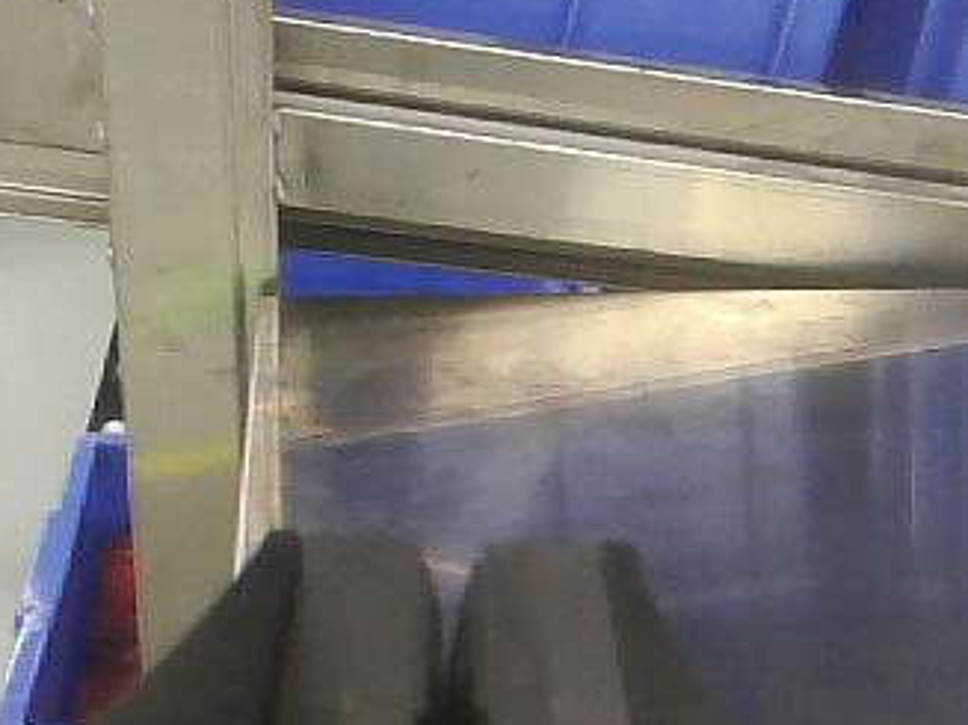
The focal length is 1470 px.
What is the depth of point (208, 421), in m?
0.609
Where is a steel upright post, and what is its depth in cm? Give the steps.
Location: (182, 93)
Endpoints: (109, 158), (274, 152)
Apparent size = √((274 - 109)² + (158 - 152)²) = 165 px
Physical size ≈ 6.4 cm
Depth = focal length × physical size / apparent size = 1470 × 6.4 / 165 = 57.0 cm
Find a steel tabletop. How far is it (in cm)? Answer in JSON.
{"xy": [916, 628], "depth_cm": 36.7}
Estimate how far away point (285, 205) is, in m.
0.590
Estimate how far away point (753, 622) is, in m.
0.369
